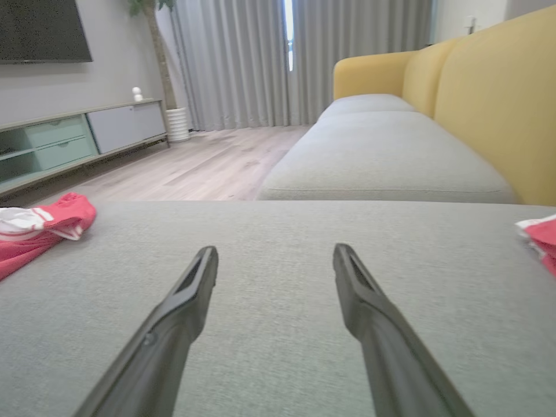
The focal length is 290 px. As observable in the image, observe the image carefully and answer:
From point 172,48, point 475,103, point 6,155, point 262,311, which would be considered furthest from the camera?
point 172,48

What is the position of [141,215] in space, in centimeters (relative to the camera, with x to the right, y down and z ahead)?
(-22.7, 1.1, 46.7)

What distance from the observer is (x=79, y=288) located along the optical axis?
0.961ft

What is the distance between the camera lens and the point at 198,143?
127.92 inches

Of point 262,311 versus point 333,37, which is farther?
point 333,37

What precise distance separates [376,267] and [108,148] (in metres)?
2.621

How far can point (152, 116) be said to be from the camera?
9.393ft

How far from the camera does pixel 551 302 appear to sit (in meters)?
0.224

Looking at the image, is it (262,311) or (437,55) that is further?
(437,55)

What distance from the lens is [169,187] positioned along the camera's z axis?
1.870 m

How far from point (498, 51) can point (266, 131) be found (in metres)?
2.921

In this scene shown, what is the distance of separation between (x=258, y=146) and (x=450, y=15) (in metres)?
1.881

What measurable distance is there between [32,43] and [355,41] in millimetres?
2992

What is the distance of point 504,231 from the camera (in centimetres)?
32.9

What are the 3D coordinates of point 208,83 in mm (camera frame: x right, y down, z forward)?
(-918, -1645, 3872)

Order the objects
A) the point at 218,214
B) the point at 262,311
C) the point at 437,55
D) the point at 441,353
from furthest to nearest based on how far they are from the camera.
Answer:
the point at 437,55 > the point at 218,214 > the point at 262,311 > the point at 441,353

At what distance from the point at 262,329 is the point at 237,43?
4.018 m

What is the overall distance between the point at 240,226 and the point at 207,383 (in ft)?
0.730

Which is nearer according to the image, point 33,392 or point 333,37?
point 33,392

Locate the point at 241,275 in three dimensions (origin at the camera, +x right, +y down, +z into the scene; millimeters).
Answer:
(-37, 68, 285)

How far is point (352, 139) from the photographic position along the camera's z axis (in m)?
0.899

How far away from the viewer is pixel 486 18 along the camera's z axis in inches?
64.66

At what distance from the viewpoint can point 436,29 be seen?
2.830 metres
